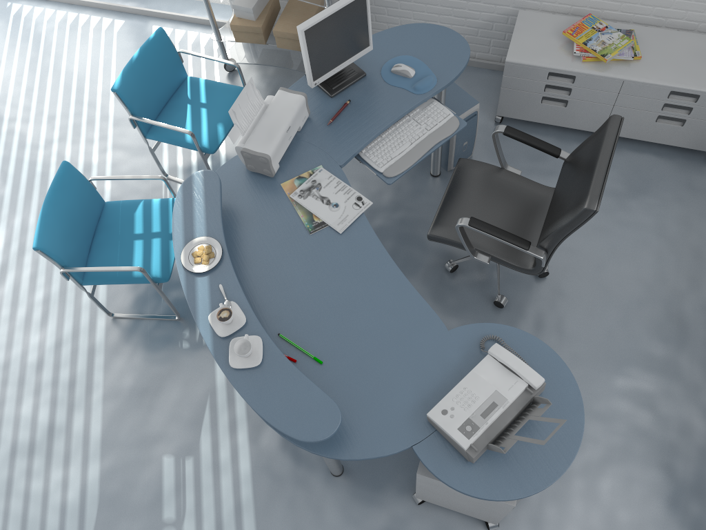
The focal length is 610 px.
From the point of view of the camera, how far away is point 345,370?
2.22m

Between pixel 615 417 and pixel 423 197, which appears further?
pixel 423 197

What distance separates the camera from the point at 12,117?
4.07 metres

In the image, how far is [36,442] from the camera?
9.74 ft

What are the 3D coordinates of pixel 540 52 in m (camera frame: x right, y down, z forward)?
(1.01, -1.14, 3.30)

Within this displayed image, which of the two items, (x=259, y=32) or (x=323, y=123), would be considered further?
(x=259, y=32)

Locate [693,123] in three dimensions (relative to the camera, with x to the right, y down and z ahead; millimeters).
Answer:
(1823, -755, 3276)

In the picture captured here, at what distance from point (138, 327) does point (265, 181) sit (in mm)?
1163

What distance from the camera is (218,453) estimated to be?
2868mm

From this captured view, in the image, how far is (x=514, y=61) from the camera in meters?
3.29

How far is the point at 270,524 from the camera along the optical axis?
8.85ft

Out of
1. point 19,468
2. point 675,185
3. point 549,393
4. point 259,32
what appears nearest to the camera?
point 549,393

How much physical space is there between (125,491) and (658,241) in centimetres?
293

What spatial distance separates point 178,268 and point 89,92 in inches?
95.3

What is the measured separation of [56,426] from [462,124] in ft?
8.00

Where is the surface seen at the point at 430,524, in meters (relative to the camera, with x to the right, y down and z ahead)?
(0.34, 1.12, 2.64)

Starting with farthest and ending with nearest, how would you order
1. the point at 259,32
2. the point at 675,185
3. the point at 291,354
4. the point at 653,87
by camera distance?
the point at 259,32 > the point at 675,185 > the point at 653,87 > the point at 291,354

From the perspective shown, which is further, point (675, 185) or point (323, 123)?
point (675, 185)

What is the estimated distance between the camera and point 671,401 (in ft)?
9.23

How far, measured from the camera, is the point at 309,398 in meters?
2.03

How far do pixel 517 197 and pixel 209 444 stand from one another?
1.88m

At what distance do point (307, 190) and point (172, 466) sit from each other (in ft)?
4.72

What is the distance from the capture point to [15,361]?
319 centimetres
